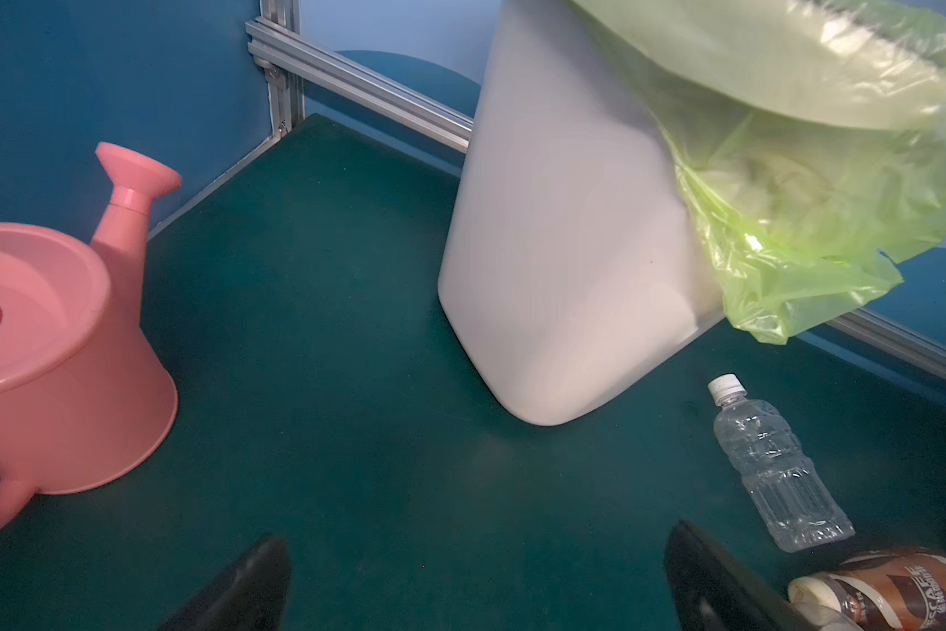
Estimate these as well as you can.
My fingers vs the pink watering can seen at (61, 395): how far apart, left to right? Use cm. About 19 centimeters left, I think.
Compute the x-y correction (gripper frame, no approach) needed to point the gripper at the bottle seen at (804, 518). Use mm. Go 296 millimeters right and 202 millimeters down.
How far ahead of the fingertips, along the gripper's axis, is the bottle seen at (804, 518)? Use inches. It's 6 inches.
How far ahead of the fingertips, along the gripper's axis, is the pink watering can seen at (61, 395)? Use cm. 8 centimeters in the pointing direction.
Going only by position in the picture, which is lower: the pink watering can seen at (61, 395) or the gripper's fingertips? The gripper's fingertips are lower in the picture.
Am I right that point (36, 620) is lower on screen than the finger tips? Yes.
